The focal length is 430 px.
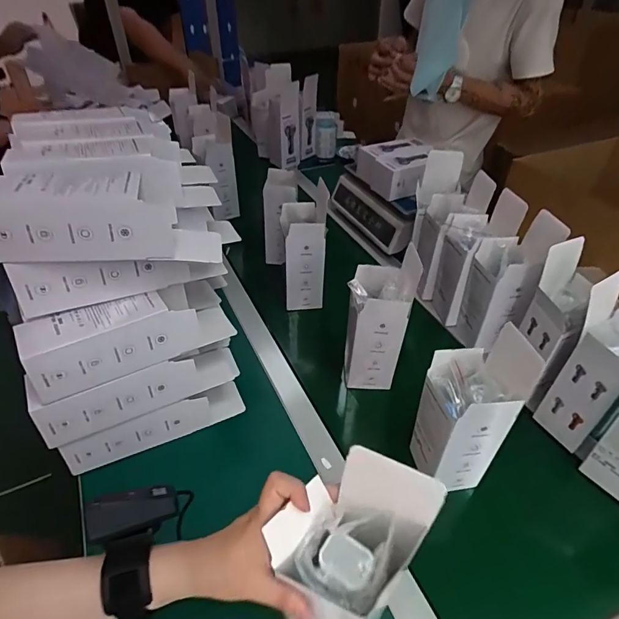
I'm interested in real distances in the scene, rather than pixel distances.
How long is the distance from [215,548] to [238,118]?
1.608m

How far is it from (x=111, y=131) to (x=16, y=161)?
13.8cm

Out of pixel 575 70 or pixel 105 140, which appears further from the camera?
pixel 575 70

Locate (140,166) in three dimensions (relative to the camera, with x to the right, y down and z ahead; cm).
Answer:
(-20.7, -17.5, 52.1)

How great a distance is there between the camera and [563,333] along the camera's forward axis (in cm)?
56.9

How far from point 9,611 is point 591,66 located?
198.1 cm

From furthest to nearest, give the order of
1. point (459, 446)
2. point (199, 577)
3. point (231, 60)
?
point (231, 60) → point (459, 446) → point (199, 577)

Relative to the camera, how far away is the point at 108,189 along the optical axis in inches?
17.57

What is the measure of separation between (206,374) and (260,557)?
327mm

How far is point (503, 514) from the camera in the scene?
68.4 cm

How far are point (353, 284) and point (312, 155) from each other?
2.945 ft

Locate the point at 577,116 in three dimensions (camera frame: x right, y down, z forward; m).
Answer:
(0.977, -0.703, 1.549)

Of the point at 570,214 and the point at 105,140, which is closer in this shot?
the point at 105,140

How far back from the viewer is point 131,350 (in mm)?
519

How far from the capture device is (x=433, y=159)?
813 millimetres

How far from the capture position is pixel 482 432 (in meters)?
0.484

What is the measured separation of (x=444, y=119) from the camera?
104.6 centimetres

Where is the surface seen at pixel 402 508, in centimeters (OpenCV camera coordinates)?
(6.7, 14.3, 30.6)

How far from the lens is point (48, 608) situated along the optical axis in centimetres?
31.3

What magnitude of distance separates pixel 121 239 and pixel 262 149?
104.3 cm

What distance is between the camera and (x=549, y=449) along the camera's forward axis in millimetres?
646

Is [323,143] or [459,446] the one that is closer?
[459,446]

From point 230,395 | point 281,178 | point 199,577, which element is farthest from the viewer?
point 281,178
